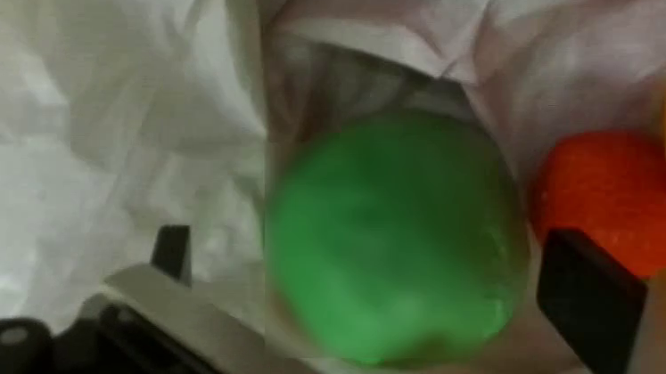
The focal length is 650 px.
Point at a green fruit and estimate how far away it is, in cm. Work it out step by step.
Location: (398, 248)
Endpoints: (266, 245), (526, 230)
Span in pixels = √((526 - 266)² + (245 - 230)²) = 260 px
Actual span ≈ 6.9 cm
Distance from the camera = focal length × actual span / span in pixels = 650 × 6.9 / 260 = 17.2 cm
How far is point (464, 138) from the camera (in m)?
0.180
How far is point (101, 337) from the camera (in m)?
0.108
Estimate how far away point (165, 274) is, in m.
0.123
